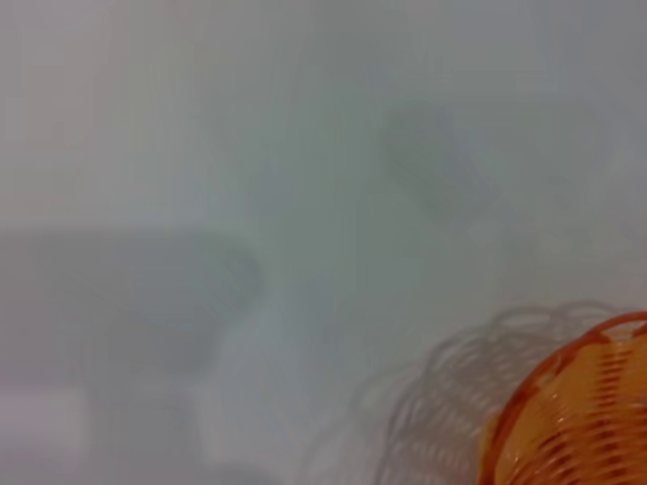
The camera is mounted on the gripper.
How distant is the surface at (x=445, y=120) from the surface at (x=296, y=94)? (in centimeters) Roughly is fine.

7 centimeters

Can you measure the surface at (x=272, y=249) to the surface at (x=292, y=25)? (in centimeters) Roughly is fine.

10 centimeters

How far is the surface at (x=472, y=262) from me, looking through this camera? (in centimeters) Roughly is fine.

25 centimeters

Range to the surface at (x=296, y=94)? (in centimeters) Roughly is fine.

25 centimeters

